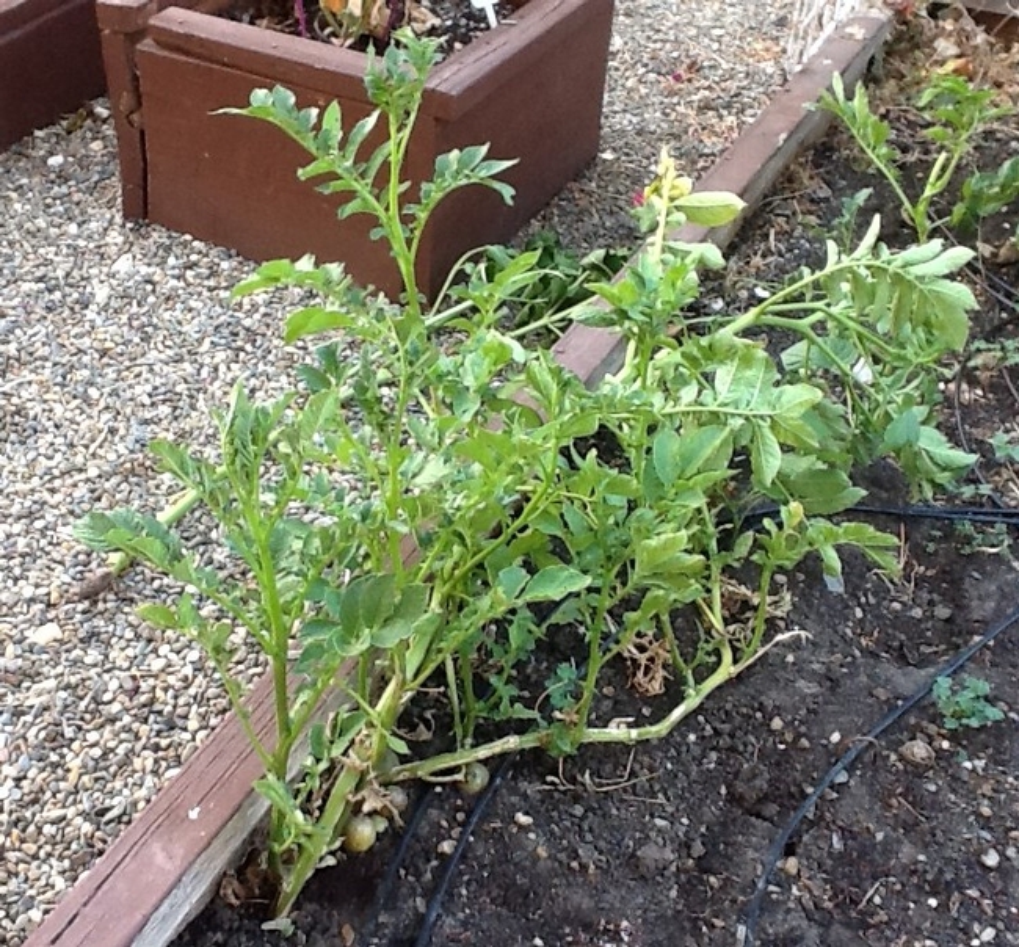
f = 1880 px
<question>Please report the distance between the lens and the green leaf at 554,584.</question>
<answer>About 154 cm</answer>
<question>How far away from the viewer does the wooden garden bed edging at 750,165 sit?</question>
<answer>About 266 cm</answer>
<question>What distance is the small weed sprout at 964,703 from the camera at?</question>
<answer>About 195 cm</answer>
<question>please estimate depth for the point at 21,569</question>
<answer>About 200 cm</answer>
